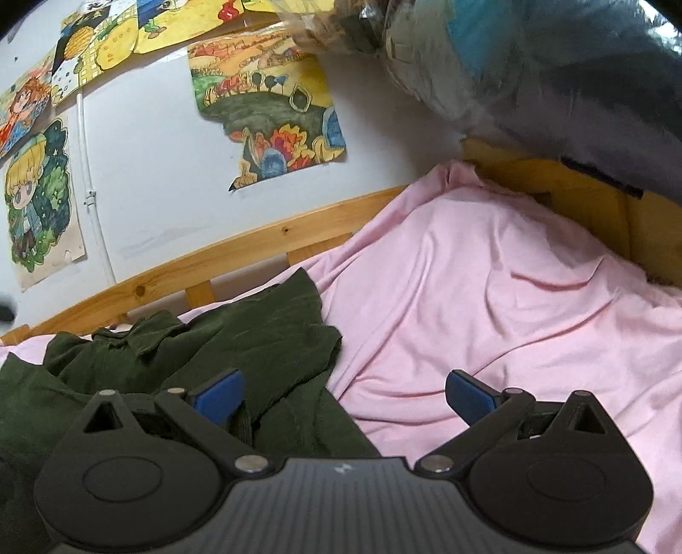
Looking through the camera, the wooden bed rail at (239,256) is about 516 millimetres away.
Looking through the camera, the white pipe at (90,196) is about 486 millimetres away.
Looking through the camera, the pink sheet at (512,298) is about 269 millimetres away.
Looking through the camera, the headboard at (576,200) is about 317 millimetres away.
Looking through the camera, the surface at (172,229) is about 544 millimetres away.
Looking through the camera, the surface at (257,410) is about 280 millimetres away.
